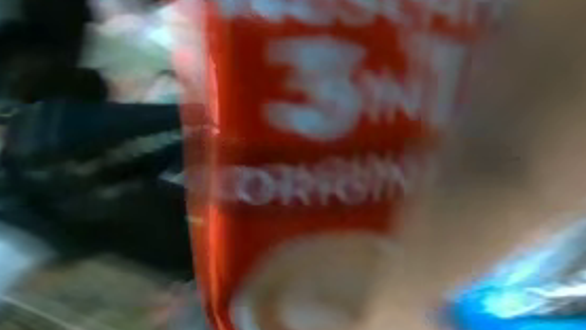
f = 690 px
Which is closer: the surface at <176, 316>, the surface at <157, 22>?
Options: the surface at <176, 316> | the surface at <157, 22>
the surface at <157, 22>
Please identify which of the surface at <92, 111> and the surface at <66, 284> is nearest the camera.
Options: the surface at <66, 284> | the surface at <92, 111>
the surface at <92, 111>
Check which of the surface at <138, 3> and the surface at <53, 292> is farther from the camera.
Options: the surface at <53, 292> | the surface at <138, 3>
the surface at <53, 292>
